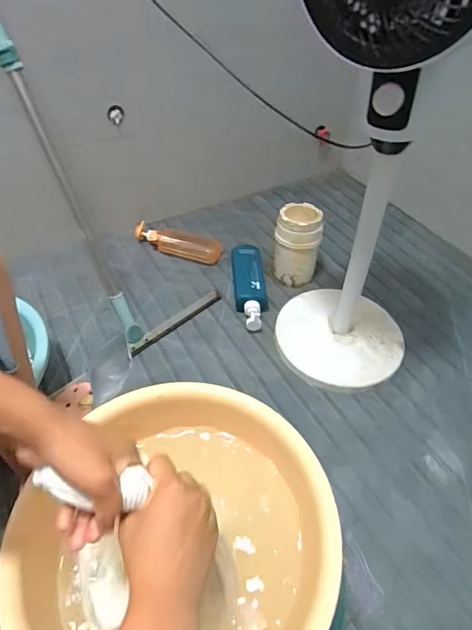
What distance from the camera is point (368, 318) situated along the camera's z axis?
0.98 m

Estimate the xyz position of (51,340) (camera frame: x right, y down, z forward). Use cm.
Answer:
(-40.0, 5.5, 87.6)

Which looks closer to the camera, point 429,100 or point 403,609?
point 403,609

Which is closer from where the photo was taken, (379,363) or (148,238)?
(379,363)

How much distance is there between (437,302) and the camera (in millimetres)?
1019

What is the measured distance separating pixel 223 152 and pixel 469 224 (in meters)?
0.74

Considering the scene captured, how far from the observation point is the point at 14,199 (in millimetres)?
984

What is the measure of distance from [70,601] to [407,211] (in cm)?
116.4

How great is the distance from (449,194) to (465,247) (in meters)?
0.22

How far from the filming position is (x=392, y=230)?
1.16 metres

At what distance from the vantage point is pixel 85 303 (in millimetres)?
961

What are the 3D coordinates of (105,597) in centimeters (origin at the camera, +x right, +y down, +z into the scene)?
(-13.1, 28.3, 40.3)

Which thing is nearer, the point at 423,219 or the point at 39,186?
the point at 39,186

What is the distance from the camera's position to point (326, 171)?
4.888 ft

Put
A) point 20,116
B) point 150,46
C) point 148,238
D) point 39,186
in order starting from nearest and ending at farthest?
point 150,46 < point 20,116 < point 39,186 < point 148,238

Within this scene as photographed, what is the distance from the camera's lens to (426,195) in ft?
3.61

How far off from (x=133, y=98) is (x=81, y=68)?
12.9 cm

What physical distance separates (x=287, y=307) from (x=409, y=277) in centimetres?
35.9

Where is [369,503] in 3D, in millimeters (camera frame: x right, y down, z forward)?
(227, 321, 685)

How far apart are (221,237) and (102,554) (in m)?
0.89

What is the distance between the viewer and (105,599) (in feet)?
1.32

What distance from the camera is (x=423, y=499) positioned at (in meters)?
0.69

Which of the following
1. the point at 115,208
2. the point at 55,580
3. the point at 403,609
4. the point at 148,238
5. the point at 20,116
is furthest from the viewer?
the point at 115,208
